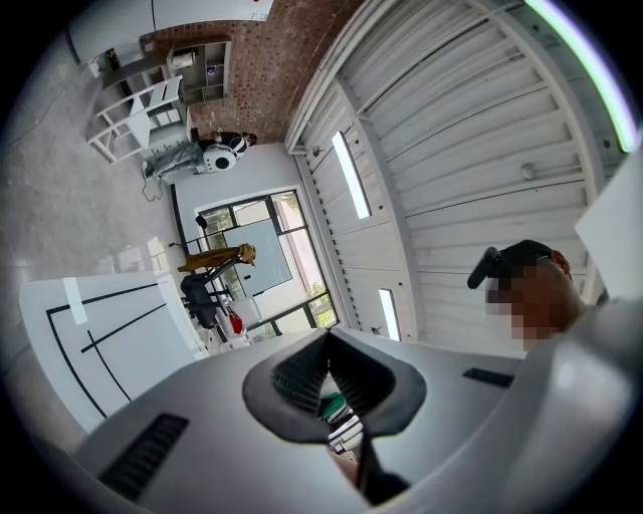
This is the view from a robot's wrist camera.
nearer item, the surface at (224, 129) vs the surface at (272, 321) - the surface at (224, 129)
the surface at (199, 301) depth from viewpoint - 1.21 m
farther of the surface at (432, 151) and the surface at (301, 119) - the surface at (301, 119)
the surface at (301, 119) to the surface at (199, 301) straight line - 2.86 m
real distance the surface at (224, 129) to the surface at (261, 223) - 1.76 m
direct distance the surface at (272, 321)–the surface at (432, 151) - 3.57 m
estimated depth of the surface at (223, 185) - 2.32 m
